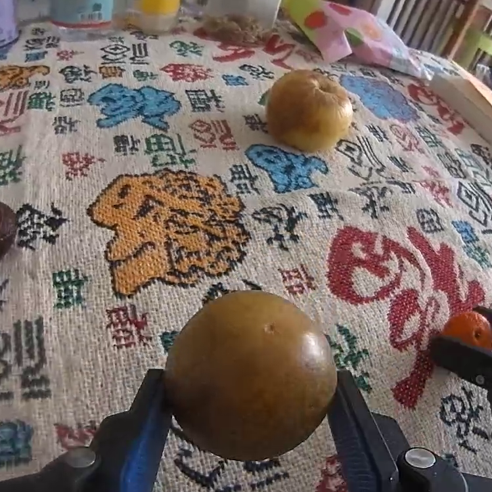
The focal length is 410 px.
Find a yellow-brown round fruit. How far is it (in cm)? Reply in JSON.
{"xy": [250, 373], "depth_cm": 10.6}
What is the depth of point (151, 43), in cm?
37.2
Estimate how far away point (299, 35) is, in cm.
47.6
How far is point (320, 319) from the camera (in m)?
0.210
